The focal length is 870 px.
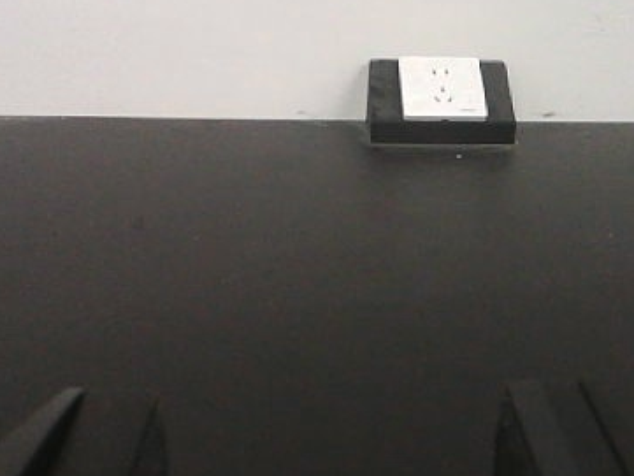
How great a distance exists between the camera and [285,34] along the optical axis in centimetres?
89.9

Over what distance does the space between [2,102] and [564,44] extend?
59.7cm

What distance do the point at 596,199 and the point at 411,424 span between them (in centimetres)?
36.9

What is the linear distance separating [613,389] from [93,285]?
32.6cm

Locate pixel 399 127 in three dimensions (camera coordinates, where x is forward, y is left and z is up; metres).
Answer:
(0.853, -0.082, 0.110)

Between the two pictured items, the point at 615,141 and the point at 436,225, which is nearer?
the point at 436,225

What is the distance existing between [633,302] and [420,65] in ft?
1.362

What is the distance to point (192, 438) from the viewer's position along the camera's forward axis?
42.0 cm

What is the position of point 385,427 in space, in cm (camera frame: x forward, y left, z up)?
(42.8, -3.4, -9.4)

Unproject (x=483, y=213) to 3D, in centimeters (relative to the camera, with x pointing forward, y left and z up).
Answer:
(69.6, -13.5, 2.0)

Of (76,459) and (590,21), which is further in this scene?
(590,21)

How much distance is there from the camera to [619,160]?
0.819 metres

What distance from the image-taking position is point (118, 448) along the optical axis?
0.337 feet

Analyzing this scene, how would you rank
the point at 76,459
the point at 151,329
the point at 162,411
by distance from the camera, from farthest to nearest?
the point at 151,329 > the point at 162,411 > the point at 76,459

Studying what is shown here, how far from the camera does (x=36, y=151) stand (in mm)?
821

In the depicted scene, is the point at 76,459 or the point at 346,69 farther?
the point at 346,69

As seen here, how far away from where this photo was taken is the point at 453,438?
0.421 meters

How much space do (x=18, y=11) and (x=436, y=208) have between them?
1.596 ft

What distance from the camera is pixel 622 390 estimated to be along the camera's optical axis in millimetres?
461

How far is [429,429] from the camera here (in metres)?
0.429

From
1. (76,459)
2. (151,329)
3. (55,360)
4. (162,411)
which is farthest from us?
(151,329)

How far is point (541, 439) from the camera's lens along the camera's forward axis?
0.104m

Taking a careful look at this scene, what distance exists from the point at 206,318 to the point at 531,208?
0.309m
